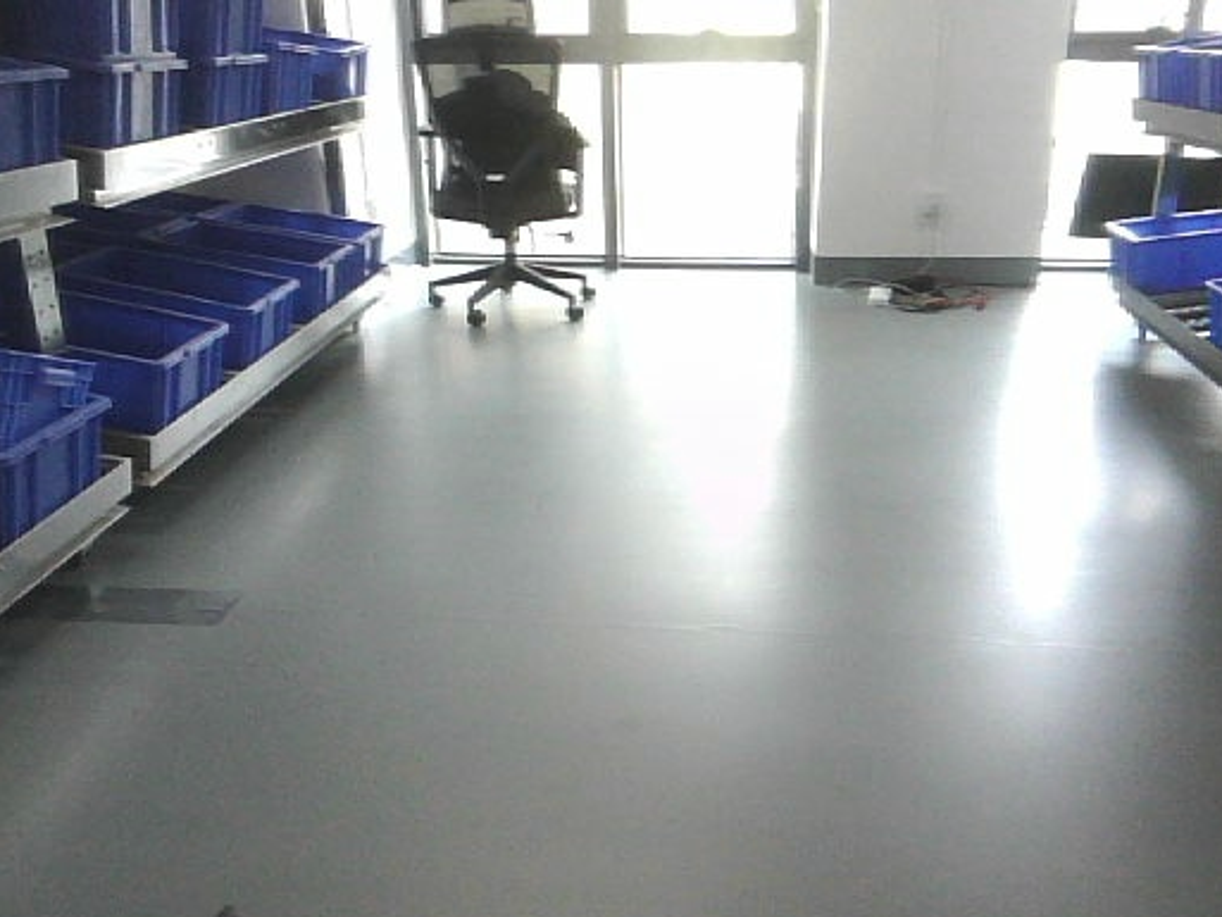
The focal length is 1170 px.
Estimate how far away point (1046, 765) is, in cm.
167.1
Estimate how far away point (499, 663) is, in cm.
196.7
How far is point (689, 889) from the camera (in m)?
1.45
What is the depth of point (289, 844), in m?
1.54
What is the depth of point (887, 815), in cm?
157.5
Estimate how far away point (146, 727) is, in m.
1.81
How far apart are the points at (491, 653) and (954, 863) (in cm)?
87.7
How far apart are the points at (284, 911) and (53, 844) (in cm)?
36.4
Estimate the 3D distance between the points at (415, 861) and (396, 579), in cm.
91.7
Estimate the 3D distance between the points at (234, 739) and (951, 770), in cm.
106.6
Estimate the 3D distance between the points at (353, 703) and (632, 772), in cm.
46.9
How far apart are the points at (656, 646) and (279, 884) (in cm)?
75.8
